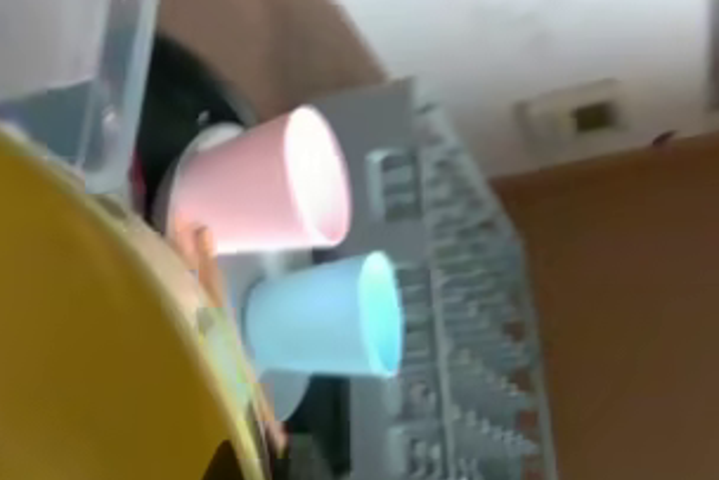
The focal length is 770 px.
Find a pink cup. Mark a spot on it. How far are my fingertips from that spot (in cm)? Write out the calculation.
Where the fingertips would meet: at (268, 477), depth: about 9.5 cm
Pink cup: at (261, 187), depth: about 40.0 cm
Forward = object depth - fingertip depth = 40.0 - 9.5 = 30.5 cm
Right of the fingertips: about -0.7 cm
Down from the fingertips: about -4.3 cm
Distance = sqrt(forward^2 + right^2 + down^2) = sqrt(30.5^2 + (-0.7)^2 + (-4.3)^2) = 30.8 cm
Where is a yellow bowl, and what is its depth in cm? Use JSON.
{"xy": [34, 370], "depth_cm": 12.3}
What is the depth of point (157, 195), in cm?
42.4
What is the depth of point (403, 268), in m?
0.58
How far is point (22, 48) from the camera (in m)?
0.29
